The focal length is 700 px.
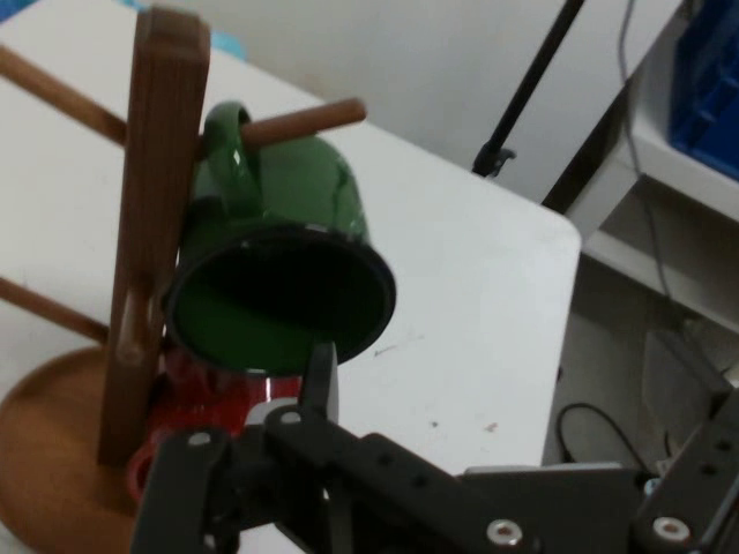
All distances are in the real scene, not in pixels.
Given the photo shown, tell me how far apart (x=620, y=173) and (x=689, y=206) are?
15.99 inches

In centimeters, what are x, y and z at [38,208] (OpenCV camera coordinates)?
(-25.4, -5.2, 54.1)

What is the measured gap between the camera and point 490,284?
64.3 cm

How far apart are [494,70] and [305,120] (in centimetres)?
91.7

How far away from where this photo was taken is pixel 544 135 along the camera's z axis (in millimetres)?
1124

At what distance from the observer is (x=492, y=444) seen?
533 mm

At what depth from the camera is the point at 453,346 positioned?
22.94 inches

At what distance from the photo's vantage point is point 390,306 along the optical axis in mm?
280

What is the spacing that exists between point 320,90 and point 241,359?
977 millimetres

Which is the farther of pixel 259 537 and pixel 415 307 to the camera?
pixel 415 307

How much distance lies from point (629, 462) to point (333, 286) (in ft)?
3.683

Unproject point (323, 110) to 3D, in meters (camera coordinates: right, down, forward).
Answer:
(-0.016, -0.058, 0.244)

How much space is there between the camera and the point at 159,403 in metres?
0.366

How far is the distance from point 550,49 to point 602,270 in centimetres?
91.2

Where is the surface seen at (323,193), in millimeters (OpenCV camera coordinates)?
(-17, -31, 262)

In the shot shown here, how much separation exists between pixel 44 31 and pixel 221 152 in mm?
532

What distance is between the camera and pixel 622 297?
1.545 m

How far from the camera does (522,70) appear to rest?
3.547 ft

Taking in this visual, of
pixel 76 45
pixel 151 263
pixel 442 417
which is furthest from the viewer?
pixel 76 45

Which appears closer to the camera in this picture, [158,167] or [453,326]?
[158,167]

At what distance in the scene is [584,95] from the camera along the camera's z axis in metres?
1.059

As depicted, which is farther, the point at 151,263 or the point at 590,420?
the point at 590,420

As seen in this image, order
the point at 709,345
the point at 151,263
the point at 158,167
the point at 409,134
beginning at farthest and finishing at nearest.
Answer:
the point at 709,345 > the point at 409,134 > the point at 151,263 > the point at 158,167
